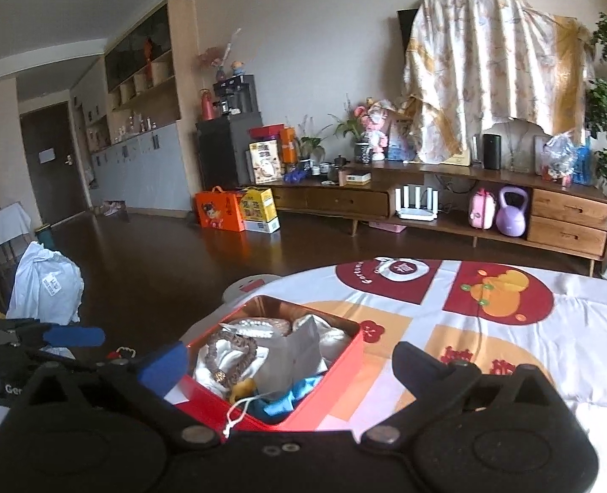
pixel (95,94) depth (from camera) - 338.8 centimetres
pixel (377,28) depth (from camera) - 169.1 centimetres
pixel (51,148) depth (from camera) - 386.7 centimetres
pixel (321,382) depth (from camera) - 30.2 centimetres
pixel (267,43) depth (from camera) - 216.6 centimetres
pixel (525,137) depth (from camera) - 147.8 centimetres
